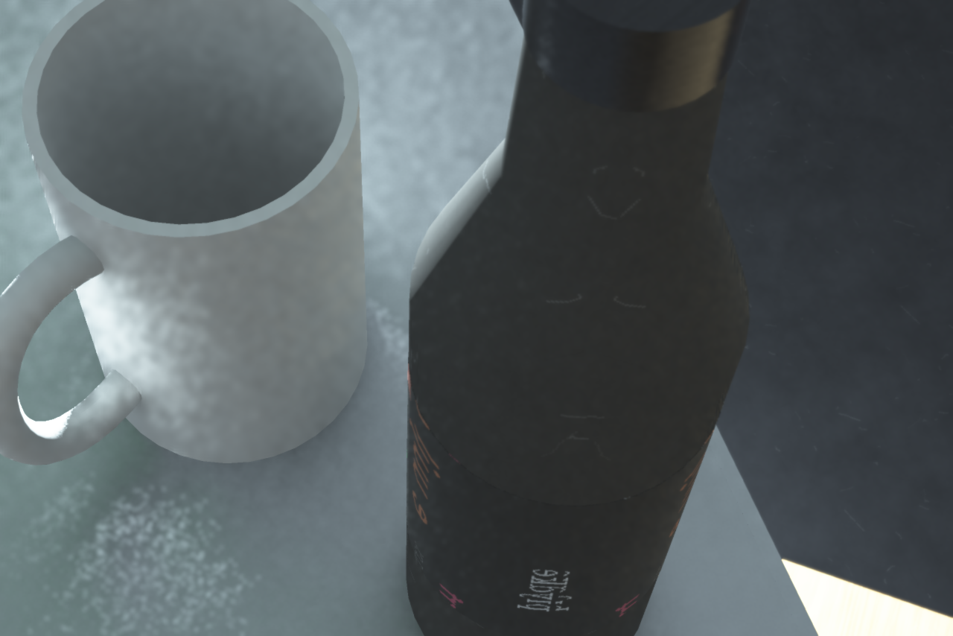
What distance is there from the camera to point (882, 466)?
171.7cm

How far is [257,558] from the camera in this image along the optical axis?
16.58 inches

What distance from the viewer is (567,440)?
28.5 centimetres

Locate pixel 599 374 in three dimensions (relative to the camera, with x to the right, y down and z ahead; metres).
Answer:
(0.020, 0.009, 0.275)

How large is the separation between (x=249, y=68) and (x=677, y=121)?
18.5 cm

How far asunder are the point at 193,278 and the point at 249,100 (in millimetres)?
71

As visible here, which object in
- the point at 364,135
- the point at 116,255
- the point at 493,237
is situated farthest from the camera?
the point at 364,135

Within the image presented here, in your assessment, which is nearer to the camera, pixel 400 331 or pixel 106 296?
pixel 106 296

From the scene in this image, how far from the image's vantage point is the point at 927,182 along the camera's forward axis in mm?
1886

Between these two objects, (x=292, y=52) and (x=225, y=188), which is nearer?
(x=292, y=52)

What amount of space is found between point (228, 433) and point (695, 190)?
194 mm

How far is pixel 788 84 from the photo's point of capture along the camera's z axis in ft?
6.375

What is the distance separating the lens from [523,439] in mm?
287

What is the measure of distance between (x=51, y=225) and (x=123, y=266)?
0.395 ft

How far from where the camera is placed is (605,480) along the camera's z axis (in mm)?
298

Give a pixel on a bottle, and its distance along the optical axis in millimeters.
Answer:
(575, 328), 269 millimeters

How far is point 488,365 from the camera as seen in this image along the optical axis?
28.1cm

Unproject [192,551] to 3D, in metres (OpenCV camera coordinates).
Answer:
(-0.070, 0.057, 0.421)
